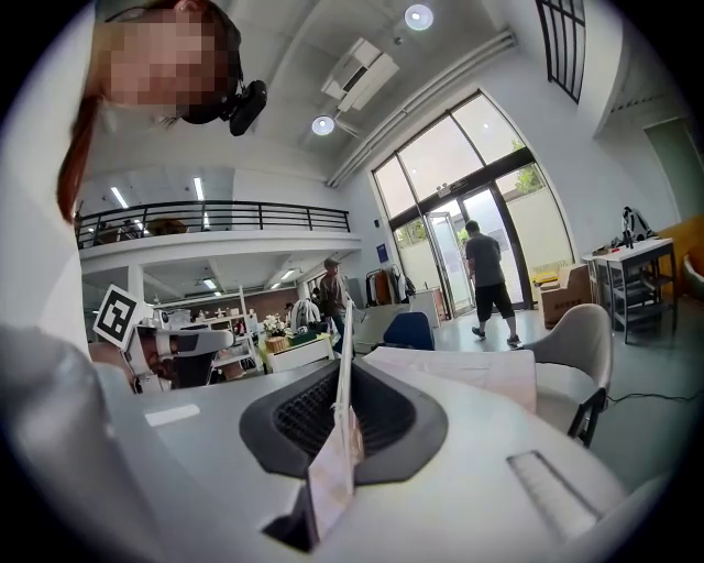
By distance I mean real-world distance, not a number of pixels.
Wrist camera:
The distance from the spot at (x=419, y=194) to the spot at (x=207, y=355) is 4.44 metres.
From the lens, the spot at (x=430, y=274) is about 3.64 metres away.
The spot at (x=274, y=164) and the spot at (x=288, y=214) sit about 1.73 metres from each other.
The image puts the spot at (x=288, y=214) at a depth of 4.04 metres.
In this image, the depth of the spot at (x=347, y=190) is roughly 5.09 metres.
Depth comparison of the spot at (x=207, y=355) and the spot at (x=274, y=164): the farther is the spot at (x=274, y=164).
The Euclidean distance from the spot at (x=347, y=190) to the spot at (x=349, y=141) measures 1.65 metres.
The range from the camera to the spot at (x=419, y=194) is 3.60 metres.
